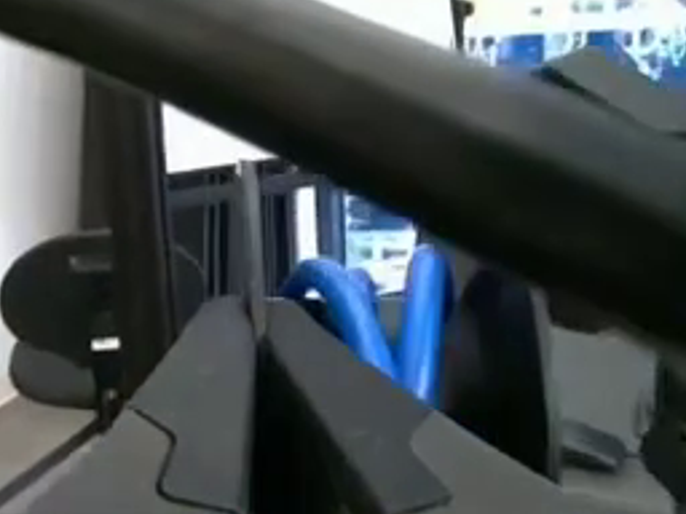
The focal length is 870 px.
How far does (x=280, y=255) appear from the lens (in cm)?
332.8

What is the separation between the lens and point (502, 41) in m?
3.37

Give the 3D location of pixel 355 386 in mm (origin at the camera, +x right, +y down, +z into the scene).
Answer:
(1, 12, 80)

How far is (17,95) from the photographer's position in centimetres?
308.1

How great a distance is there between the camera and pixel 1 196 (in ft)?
10.06

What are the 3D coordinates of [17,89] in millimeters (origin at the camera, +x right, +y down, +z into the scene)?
(-1228, -631, 3079)

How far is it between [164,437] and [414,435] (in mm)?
20

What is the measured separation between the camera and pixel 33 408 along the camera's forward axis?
3.28 m

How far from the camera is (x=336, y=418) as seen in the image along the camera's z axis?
0.241ft

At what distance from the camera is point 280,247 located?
332.1cm

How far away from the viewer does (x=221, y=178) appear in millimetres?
2989

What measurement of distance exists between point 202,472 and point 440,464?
18 millimetres

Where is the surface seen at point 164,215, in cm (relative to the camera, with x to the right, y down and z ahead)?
(-12.9, -3.0, 61.1)

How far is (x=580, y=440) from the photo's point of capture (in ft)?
3.14
